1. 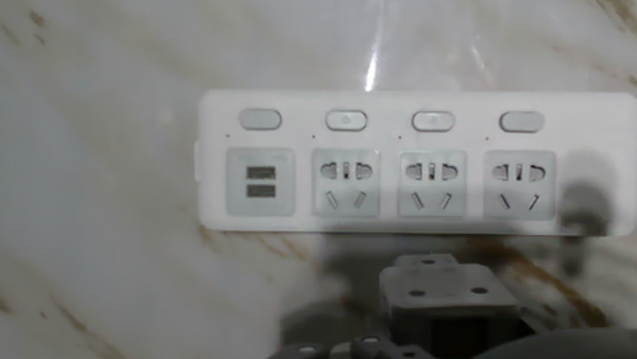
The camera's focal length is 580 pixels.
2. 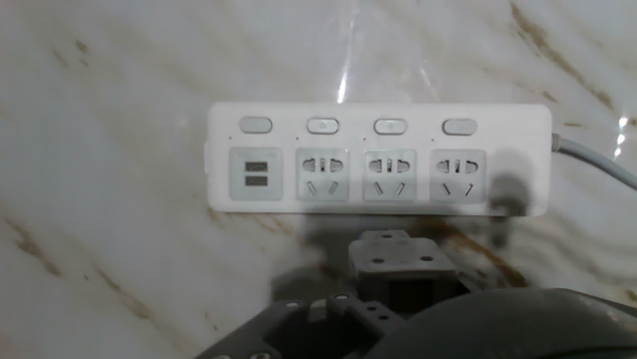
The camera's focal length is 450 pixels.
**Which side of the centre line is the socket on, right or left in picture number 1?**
right

